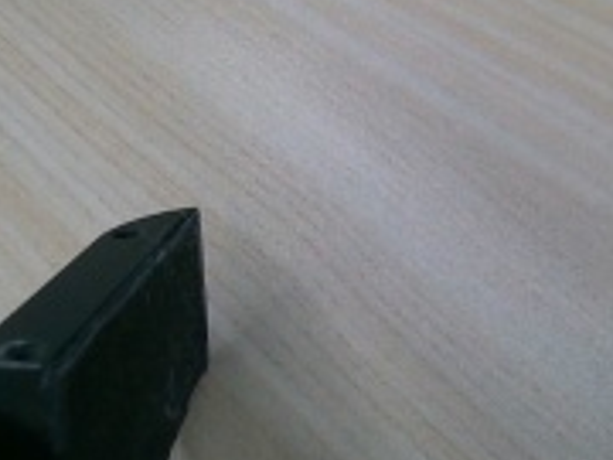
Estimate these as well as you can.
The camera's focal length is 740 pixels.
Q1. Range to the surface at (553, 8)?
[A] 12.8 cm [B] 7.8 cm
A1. A

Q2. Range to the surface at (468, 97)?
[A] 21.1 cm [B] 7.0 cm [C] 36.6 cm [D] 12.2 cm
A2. D

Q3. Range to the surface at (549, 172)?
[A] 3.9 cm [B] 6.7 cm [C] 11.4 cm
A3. C

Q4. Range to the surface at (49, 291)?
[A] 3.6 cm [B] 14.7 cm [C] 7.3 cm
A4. C

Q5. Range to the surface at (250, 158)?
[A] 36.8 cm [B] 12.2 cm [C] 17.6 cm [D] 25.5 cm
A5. B

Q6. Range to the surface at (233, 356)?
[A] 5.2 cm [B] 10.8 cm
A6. B

